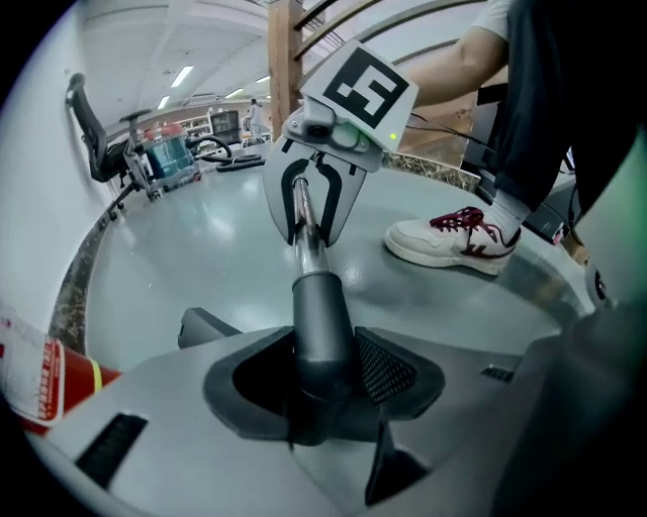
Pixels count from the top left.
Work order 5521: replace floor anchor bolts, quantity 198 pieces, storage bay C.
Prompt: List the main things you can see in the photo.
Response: Gripper, marker, metal rod, sneaker, person's leg and arm, office chair, red and white container, ceiling lights

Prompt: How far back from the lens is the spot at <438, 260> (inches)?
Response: 10 in.

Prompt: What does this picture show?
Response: A fisheye view of an indoor space with a shiny floor, where a gripper bearing a black and white square marker is at a metal rod with a dark grip, next to a person's leg and sneaker.

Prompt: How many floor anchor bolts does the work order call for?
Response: 198 pieces

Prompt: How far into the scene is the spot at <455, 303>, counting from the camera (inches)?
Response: 8 in.

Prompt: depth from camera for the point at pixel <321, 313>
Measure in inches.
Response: 4 in.

